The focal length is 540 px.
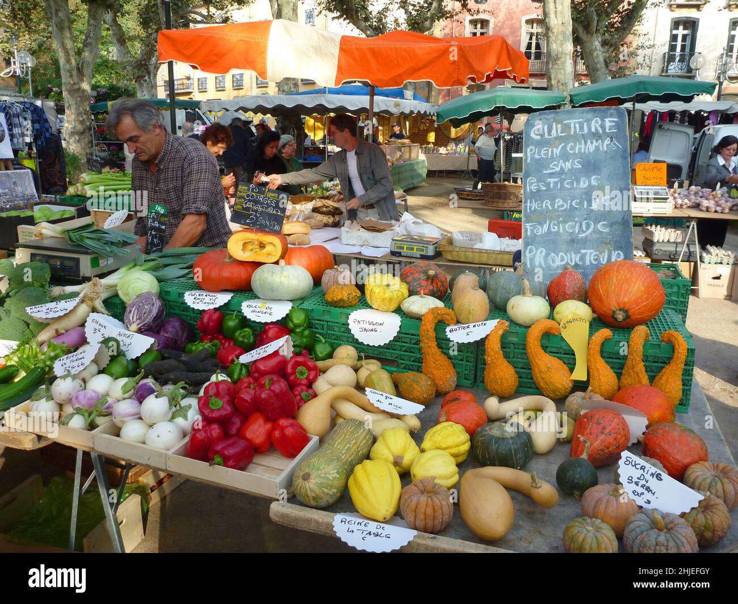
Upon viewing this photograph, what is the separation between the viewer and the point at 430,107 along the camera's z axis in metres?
16.2

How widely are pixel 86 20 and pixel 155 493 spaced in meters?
42.8

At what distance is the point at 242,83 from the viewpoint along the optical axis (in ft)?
130

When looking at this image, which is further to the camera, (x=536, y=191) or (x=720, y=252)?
(x=720, y=252)

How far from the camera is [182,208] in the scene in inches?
142

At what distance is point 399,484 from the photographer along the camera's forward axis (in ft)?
6.03

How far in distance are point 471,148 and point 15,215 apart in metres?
19.4

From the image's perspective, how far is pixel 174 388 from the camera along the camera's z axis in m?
2.28

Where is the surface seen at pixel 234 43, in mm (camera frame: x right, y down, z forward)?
(-1293, -2477, 5168)

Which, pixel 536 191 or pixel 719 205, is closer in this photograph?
pixel 536 191

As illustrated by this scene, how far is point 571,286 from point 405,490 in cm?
148

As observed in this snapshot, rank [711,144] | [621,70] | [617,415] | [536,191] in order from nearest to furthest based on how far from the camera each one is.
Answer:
1. [617,415]
2. [536,191]
3. [711,144]
4. [621,70]

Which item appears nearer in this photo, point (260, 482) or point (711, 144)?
point (260, 482)

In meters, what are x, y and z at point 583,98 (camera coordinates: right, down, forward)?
(3.84, -3.64, 9.63)

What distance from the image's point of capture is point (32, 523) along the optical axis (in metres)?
2.93

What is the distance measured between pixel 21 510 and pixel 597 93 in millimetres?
10105

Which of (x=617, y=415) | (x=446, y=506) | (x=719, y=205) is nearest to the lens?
(x=446, y=506)

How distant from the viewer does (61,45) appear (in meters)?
14.8

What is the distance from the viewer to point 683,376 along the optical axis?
2.38 m

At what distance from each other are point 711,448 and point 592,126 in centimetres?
197

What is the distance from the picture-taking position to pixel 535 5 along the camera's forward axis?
30266 millimetres

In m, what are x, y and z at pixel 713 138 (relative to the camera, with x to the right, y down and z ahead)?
(8.10, -3.84, 12.66)

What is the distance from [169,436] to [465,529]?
3.84 feet
